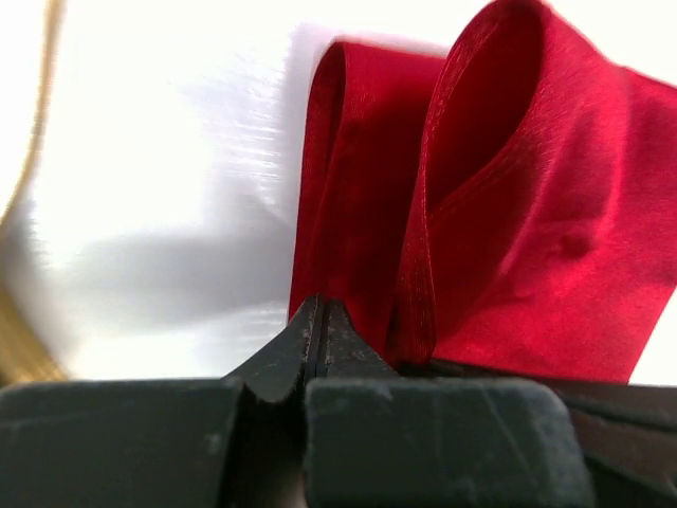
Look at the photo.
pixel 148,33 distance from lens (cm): 10.9
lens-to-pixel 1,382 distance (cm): 12.7
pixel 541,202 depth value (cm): 16.9
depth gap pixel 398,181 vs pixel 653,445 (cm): 6.6
